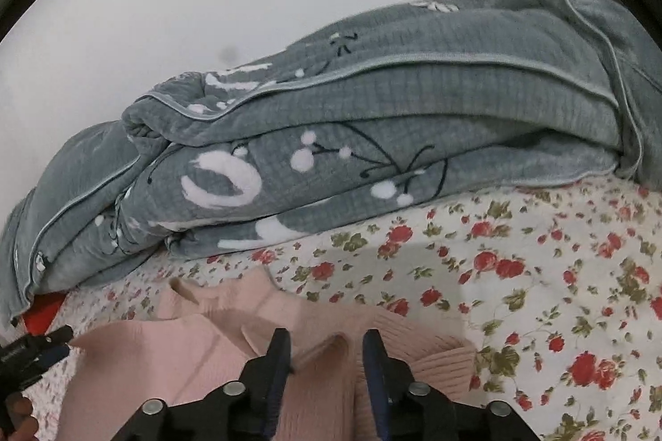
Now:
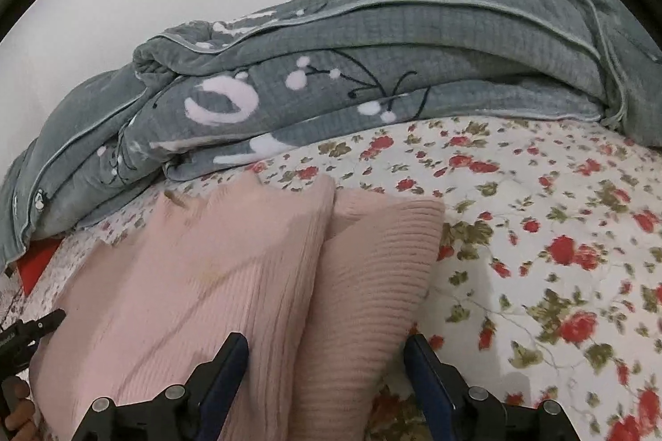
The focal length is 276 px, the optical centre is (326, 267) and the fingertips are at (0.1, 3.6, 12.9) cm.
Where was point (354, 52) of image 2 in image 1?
[365, 126]
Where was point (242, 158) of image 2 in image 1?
[249, 244]
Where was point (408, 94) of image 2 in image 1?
[425, 171]
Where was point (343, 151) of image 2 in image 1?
[358, 244]
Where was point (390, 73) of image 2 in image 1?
[406, 150]
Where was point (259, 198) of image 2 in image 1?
[273, 304]
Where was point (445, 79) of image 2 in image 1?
[463, 149]
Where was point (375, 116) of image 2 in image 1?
[391, 200]
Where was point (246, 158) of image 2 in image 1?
[253, 244]
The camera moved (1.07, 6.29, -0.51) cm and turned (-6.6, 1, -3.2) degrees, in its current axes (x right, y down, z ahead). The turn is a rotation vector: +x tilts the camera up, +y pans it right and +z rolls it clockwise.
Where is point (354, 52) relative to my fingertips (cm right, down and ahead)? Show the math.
In image 1: (365, 126)
Lens distortion: too large to triangulate
Depth ~ 20.5 cm
Right of the camera ~ 2.7 cm
Down from the camera ~ -20.6 cm
From the fingertips = (right, down, depth) - fingertips = (2.7, -20.6, 20.5) - (0.1, 3.6, 12.9) = (2.6, -24.2, 7.6) cm
If I closed now, would that point be between the fingertips? no
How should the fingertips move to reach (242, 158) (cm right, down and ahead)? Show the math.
In image 1: (249, 244)
Lens distortion: too large to triangulate
Depth ~ 29.0 cm
Right of the camera ~ -9.7 cm
Down from the camera ~ -12.6 cm
From the fingertips = (right, down, depth) - fingertips = (-9.7, -12.6, 29.0) - (0.1, 3.6, 12.9) = (-9.8, -16.2, 16.1) cm
If I closed now, would that point be between the fingertips? no
